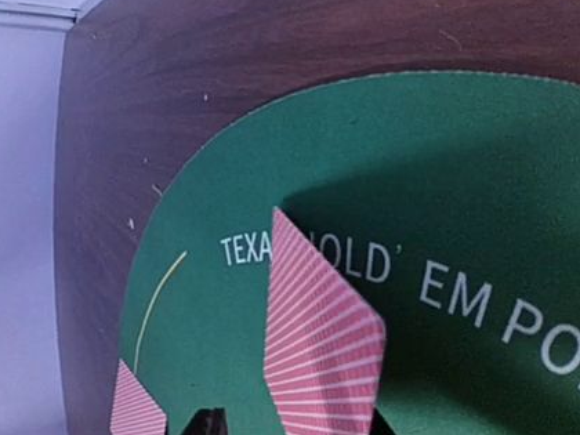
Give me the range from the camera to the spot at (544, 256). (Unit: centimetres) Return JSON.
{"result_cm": 8.3}
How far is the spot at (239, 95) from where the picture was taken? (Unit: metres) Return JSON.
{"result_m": 0.177}
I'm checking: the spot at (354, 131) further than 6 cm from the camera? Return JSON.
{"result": true}
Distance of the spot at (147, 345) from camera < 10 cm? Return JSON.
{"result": false}
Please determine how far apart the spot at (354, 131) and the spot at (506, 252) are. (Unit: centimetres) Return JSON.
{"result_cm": 5.4}
